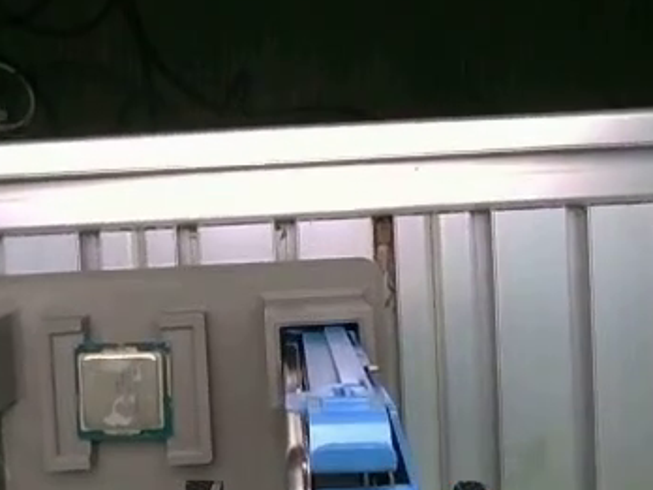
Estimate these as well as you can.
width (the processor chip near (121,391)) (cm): 3
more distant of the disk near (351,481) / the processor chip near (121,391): processor chip
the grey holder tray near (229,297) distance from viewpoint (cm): 29
